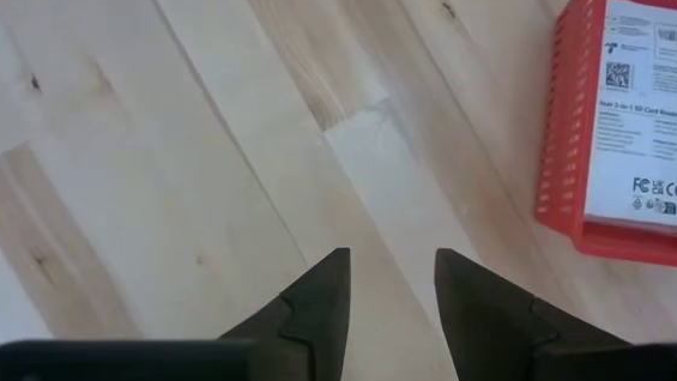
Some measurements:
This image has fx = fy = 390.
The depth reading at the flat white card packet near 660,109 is 7.6 inches.
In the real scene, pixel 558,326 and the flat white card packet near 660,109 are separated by 7.8 inches, point to point.
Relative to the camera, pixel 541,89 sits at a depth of 9.0 inches.
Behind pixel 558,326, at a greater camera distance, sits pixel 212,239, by 5.9 inches.
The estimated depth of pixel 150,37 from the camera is 8.5 inches.
